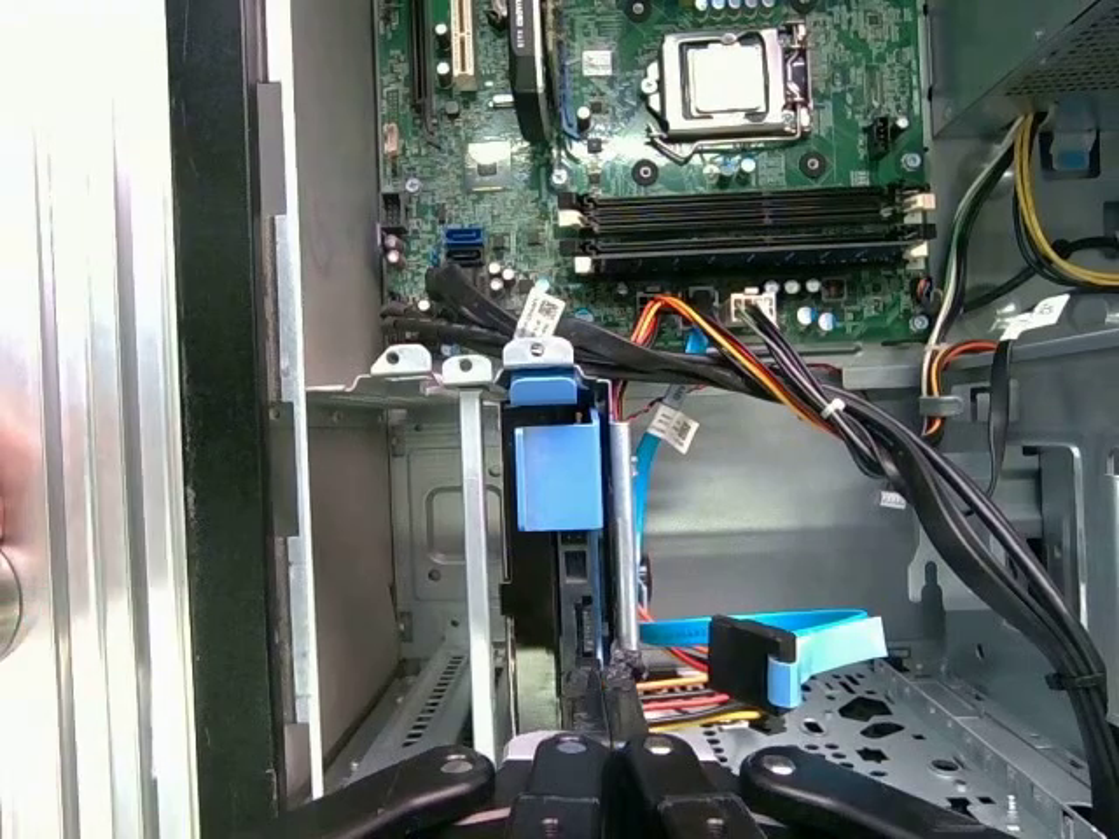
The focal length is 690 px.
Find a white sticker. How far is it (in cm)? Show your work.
Position in the image: (674, 427)
Edge pixels: (652, 418), (693, 438)
Size in the image = sqrt((693 - 652)^2 + (438 - 418)^2) = 46 px
Physical size ≈ 1.8 cm
Distance from the camera = focal length * physical size / size in the image = 690 * 1.8 / 46 = 27.0 cm
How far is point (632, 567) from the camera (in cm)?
18.3
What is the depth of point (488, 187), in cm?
31.2
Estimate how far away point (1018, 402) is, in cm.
25.0
